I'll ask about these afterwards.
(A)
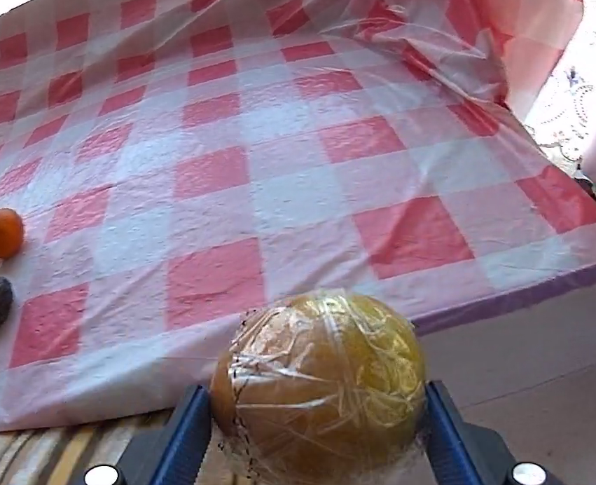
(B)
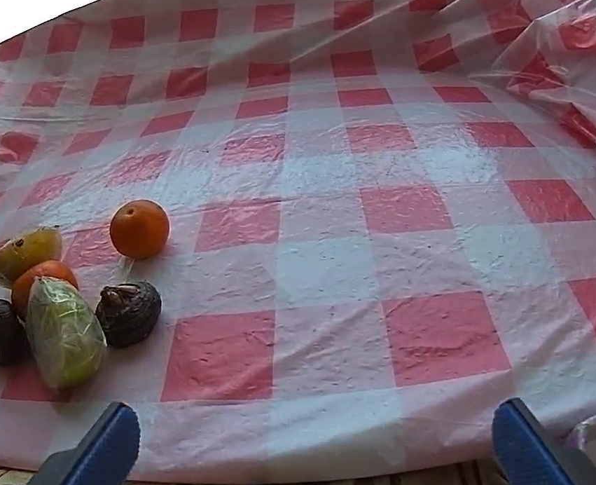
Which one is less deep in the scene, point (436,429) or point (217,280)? point (436,429)
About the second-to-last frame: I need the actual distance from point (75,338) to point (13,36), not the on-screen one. about 60.9 centimetres
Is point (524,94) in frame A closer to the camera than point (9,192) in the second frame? yep
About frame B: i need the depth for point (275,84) about 53.4 centimetres
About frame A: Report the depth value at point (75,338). about 22.3 centimetres
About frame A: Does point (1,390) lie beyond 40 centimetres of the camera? nope
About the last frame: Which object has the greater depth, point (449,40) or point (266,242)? point (449,40)
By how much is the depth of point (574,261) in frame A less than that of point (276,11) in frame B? 36.5 centimetres
